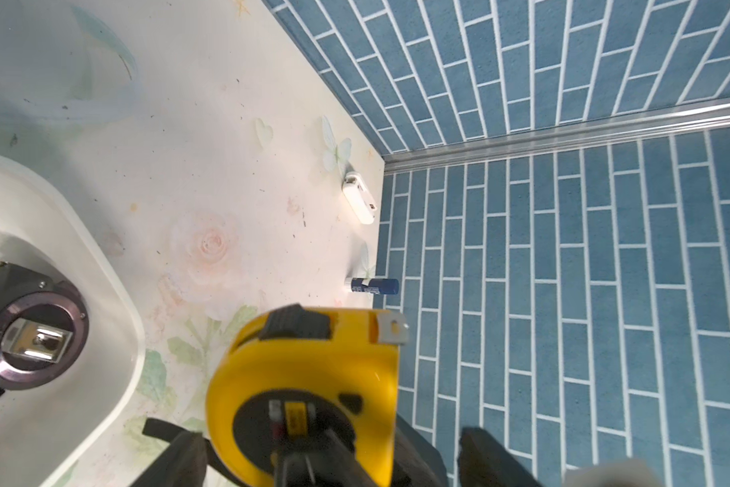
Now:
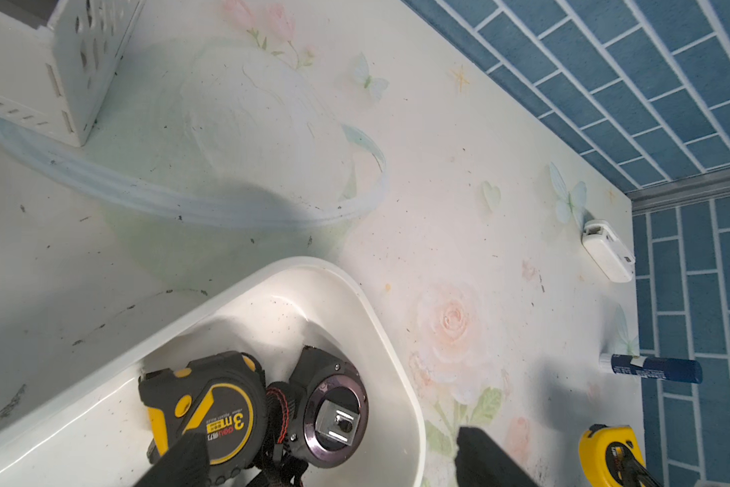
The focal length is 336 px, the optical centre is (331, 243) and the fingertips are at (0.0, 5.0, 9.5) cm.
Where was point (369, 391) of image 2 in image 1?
[90, 309]
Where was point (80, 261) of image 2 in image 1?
out of view
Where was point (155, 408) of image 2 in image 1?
out of view
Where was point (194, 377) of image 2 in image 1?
out of view
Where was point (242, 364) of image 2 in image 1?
out of view
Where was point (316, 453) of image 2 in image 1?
[6, 376]
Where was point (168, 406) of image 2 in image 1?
out of view
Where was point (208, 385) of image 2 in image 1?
out of view
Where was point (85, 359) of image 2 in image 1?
out of view
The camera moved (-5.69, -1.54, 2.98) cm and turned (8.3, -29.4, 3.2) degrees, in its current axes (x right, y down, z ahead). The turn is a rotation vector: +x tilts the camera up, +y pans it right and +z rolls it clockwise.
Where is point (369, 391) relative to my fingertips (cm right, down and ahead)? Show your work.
Match in image 1: (90, 309)
Lens distortion: small
Corrected for the turn = (90, 309) rotated by (-8.3, 29.4, -3.2) degrees = (295, 352)
Parallax in x = 295 - 369 = -74 px
Pixels from centre = 295 - 331 = -36 px
Depth = (focal length * move right - pixels from centre * move ahead) / parallax = (336 * (-5.69) - (-36) * 2.98) / (-74) = (-1911.84 - (-107.28)) / (-74) = -1804.56 / (-74) = 24.4 cm
Right of the camera ~ 2.8 cm
Down from the camera ~ 10.0 cm
From the fingertips = (right, down, depth) - fingertips = (2.8, 10.0, 24.4) - (0.0, 5.0, 9.5) = (2.8, 5.0, 14.9) cm
Between the fingers? no
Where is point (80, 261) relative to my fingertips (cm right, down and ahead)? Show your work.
Match in image 1: out of view, so can't triangulate
Estimated depth ~ 19.3 cm
Right of the camera ~ -14.3 cm
Down from the camera ~ 0.9 cm
From the fingertips = (right, down, depth) - fingertips = (-14.3, 0.9, 19.3) - (0.0, 5.0, 9.5) = (-14.3, -4.1, 9.8) cm
Between the fingers? no
